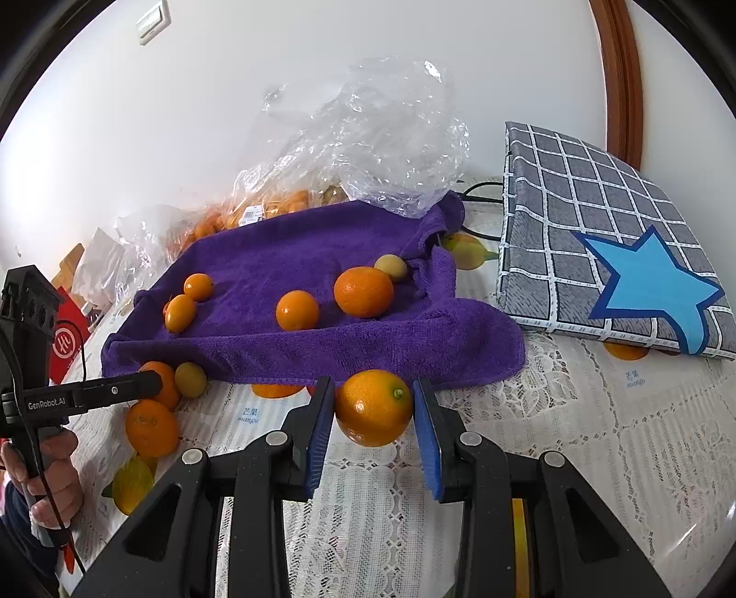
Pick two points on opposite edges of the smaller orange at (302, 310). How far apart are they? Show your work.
Actual span ≈ 3.1 cm
Opposite edges: (275, 310), (319, 310)
Apparent span = 319 − 275 = 44 px
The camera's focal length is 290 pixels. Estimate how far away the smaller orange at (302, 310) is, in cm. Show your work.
Depth = focal length × actual span ÷ apparent span = 290 × 3.1 ÷ 44 = 20.4 cm
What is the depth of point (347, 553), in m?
0.094
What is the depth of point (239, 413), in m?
0.167
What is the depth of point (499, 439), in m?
0.122
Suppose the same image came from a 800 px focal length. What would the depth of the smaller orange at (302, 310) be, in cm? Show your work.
Depth = focal length × actual span ÷ apparent span = 800 × 3.1 ÷ 44 = 56.4 cm
